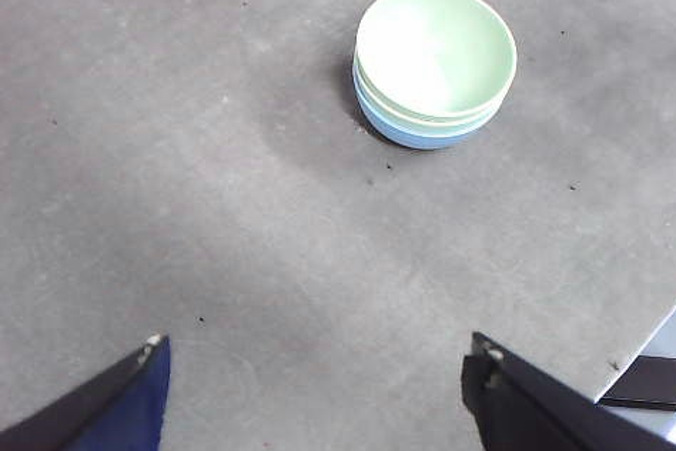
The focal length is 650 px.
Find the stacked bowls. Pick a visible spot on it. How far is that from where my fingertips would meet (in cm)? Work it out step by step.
Where the fingertips would meet: at (317, 357), depth ~ 13.3 cm
Stacked bowls: at (435, 66), depth ~ 63.8 cm
Ahead = object depth - fingertip depth = 63.8 - 13.3 = 50.5 cm
Right of the fingertips ~ 11.6 cm
Down from the fingertips ~ -18.5 cm
Distance = sqrt(ahead**2 + right**2 + down**2) = sqrt(50.5**2 + 11.6**2 + (-18.5)**2) = 55.0 cm
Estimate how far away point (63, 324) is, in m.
0.523
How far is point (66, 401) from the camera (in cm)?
10.0
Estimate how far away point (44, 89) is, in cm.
62.9
